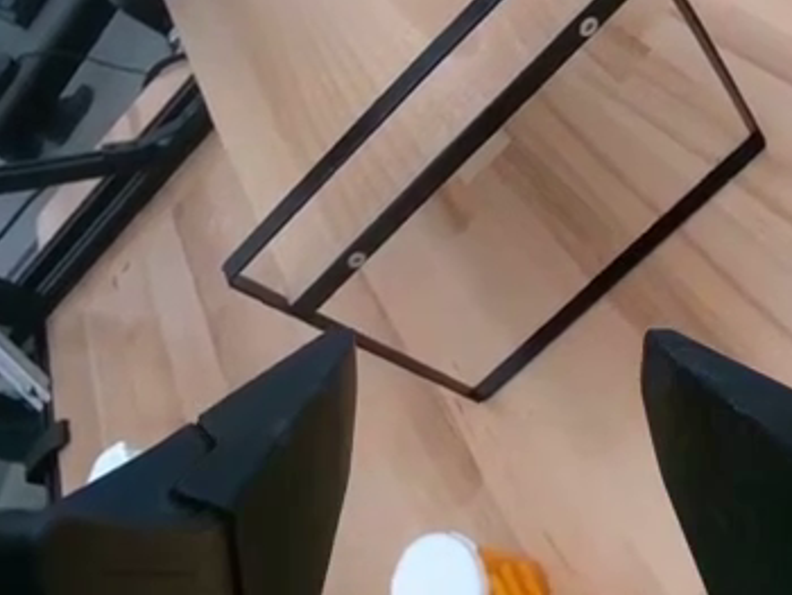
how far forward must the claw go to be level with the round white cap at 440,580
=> Roughly 13.6 cm ahead of the tips.
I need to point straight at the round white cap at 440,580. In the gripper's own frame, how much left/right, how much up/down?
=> The gripper should go 1.0 cm to the left and 18.4 cm down.
